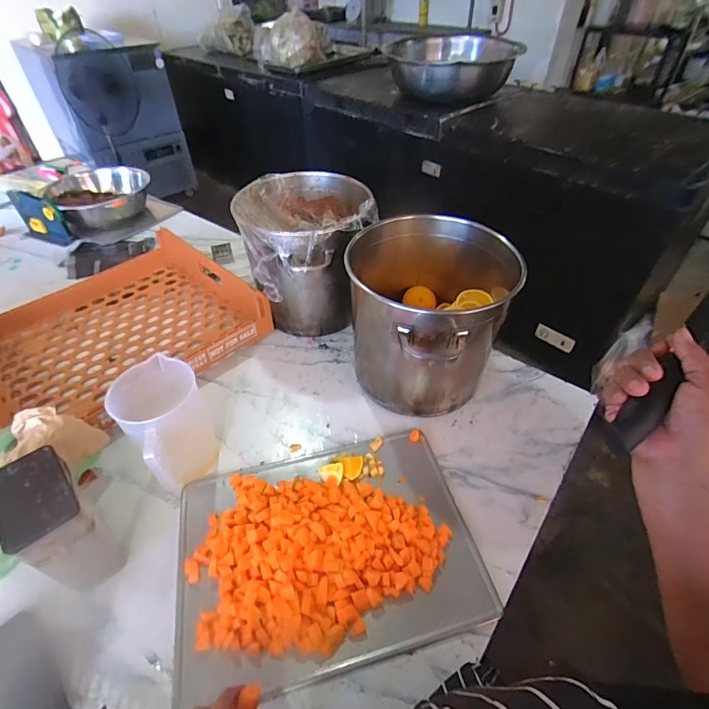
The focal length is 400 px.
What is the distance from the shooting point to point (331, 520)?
64.4 centimetres

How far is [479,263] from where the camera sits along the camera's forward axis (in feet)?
2.60

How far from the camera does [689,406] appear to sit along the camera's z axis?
1.031ft

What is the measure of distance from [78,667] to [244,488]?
1.001 ft

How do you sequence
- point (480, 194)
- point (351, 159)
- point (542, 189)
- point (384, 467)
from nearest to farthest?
point (384, 467) → point (542, 189) → point (480, 194) → point (351, 159)

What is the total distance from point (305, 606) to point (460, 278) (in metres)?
0.66

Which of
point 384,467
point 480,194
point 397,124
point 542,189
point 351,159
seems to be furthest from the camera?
point 351,159

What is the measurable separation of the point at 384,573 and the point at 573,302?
131.8cm

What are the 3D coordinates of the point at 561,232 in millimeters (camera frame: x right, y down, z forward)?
(754, -446, 1469)

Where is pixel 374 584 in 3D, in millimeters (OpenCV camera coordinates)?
(30, 335, 587)

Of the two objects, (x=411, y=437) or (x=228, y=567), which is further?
(x=411, y=437)

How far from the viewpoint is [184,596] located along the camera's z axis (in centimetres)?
59.2

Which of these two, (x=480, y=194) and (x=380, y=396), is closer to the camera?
(x=380, y=396)

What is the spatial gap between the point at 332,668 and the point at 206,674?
0.17 meters

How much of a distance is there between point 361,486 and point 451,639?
9.98 inches

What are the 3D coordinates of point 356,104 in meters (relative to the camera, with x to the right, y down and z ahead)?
(0.013, -1.366, 2.197)

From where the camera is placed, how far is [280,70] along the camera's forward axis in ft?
7.38

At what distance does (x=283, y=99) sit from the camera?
2350 mm

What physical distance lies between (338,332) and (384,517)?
0.48 meters

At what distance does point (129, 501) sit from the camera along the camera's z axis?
0.69m

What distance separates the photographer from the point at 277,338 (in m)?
1.01

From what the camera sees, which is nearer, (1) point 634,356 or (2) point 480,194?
(1) point 634,356

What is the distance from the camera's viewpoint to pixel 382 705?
0.51 meters
